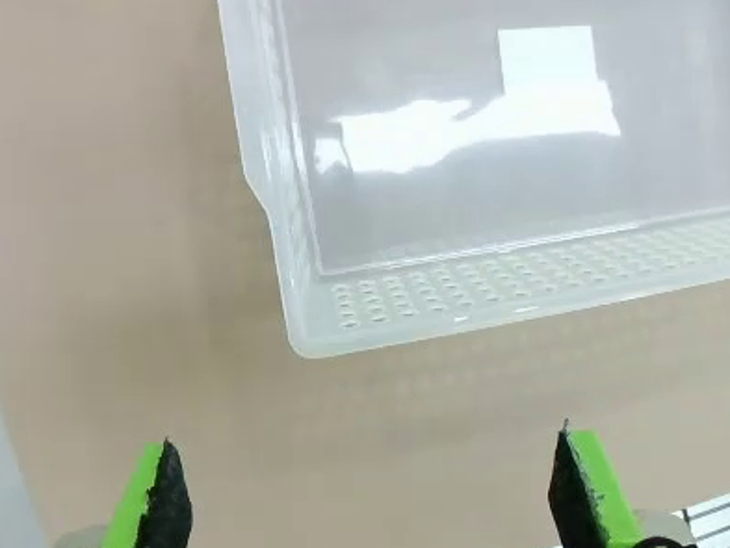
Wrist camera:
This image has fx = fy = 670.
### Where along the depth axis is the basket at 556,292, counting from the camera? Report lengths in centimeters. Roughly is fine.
Estimated at 27 cm.

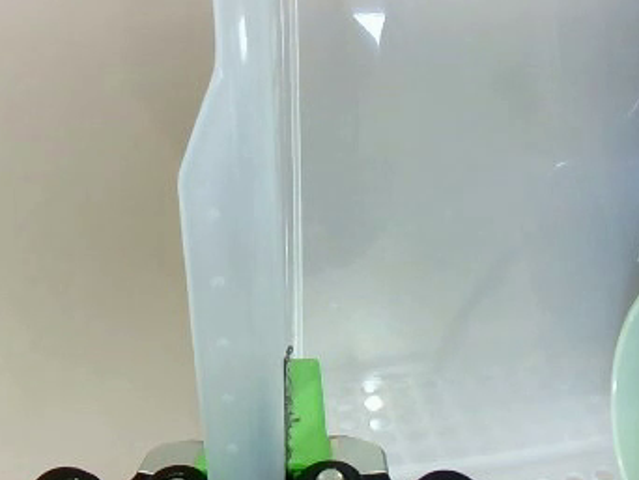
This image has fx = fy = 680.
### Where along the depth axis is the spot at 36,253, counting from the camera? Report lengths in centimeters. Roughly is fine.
Estimated at 25 cm.

